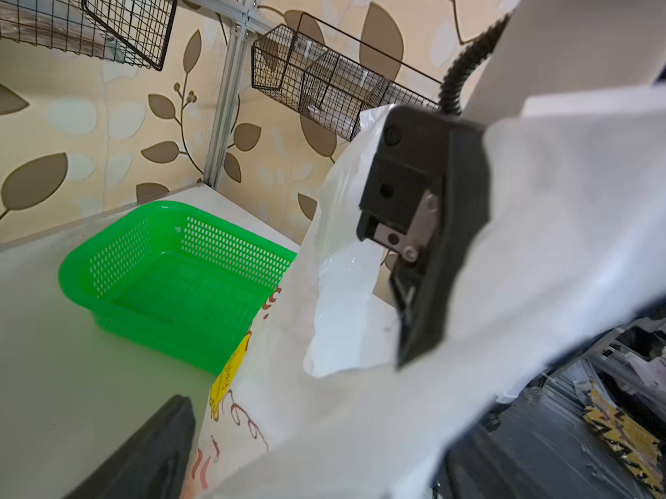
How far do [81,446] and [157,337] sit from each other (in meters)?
0.126

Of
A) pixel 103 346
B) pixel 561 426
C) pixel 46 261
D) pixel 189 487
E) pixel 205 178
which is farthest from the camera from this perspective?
pixel 205 178

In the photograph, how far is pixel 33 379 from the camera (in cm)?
32.8

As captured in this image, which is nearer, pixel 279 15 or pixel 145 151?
pixel 145 151

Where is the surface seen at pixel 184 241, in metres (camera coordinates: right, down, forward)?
(-0.295, -0.016, 0.558)

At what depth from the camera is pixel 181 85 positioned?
2.029 feet

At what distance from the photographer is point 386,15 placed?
23.51 inches

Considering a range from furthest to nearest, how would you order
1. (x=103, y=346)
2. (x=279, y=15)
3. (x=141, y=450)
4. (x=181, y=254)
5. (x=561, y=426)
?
(x=561, y=426) > (x=279, y=15) > (x=181, y=254) > (x=103, y=346) > (x=141, y=450)

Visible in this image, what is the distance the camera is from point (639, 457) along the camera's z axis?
70.3 cm

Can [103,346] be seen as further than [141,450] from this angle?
Yes

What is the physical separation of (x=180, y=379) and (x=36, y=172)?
1.290 feet

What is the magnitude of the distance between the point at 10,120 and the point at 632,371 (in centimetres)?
170.3

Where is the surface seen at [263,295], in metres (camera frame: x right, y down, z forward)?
(-0.145, 0.088, 0.588)

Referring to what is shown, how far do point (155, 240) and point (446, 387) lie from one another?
1.905ft

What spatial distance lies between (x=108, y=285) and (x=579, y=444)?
0.983 metres

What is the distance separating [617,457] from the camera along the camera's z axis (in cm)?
69.6

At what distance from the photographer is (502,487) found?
64 millimetres

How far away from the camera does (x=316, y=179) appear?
77.8 cm

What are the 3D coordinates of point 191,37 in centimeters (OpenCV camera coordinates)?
(-29.5, -41.5, 58.2)

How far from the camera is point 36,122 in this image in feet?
1.333

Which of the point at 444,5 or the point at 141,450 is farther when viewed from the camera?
the point at 444,5

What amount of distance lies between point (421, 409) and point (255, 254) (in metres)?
0.534

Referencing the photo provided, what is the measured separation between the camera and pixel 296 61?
0.652 m
